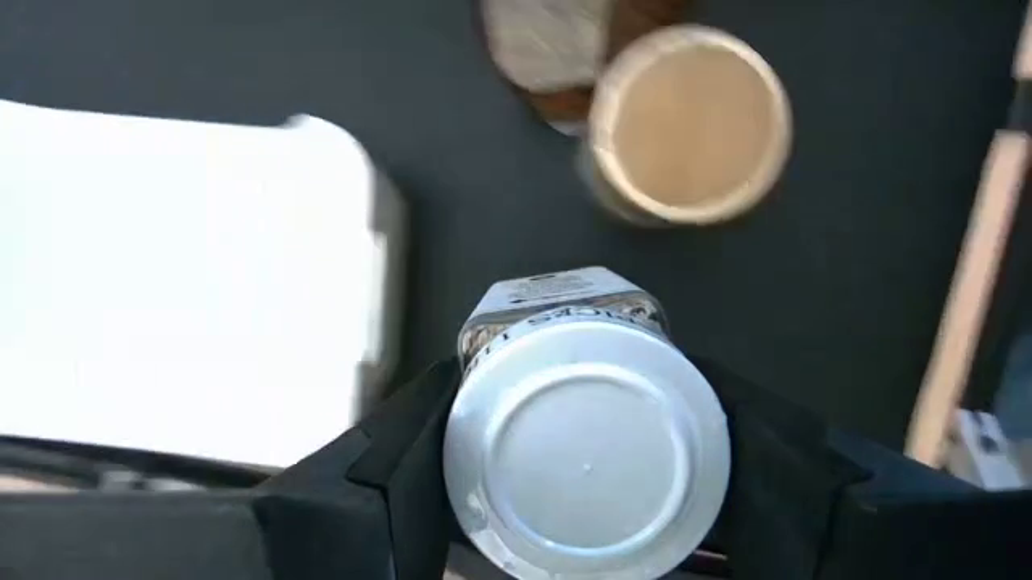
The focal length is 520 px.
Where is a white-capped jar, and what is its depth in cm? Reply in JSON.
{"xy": [584, 455], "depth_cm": 8.1}
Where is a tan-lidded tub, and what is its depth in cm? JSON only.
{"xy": [690, 123], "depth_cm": 16.4}
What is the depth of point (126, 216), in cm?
23.8
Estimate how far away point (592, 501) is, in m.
0.081
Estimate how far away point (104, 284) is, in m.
0.242
